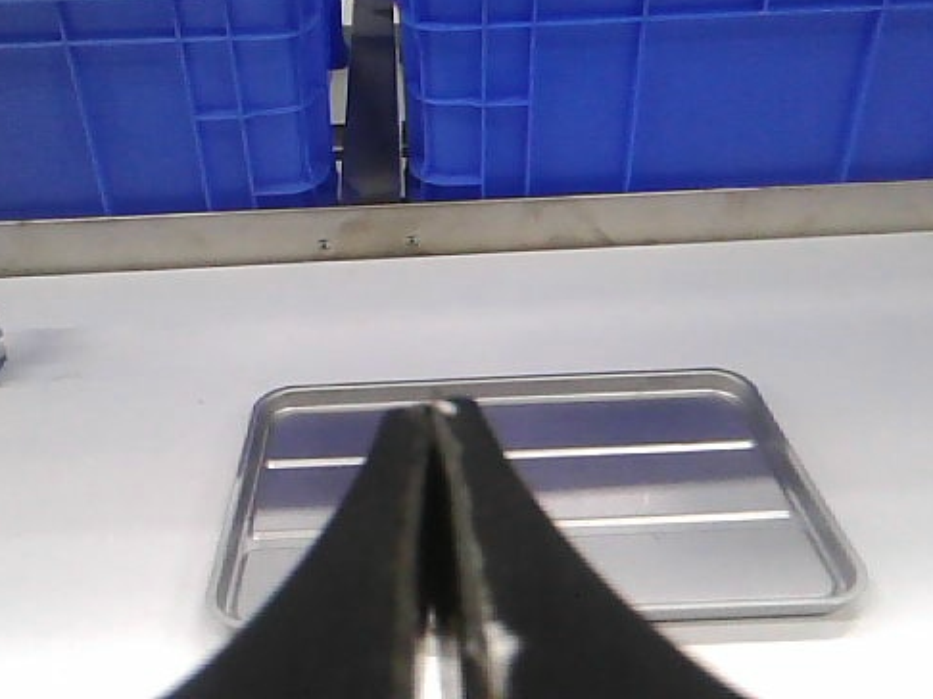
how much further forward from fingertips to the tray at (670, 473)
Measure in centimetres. 24.1 centimetres
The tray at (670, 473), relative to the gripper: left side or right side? right
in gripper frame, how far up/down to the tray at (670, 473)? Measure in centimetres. down: 17.2 centimetres
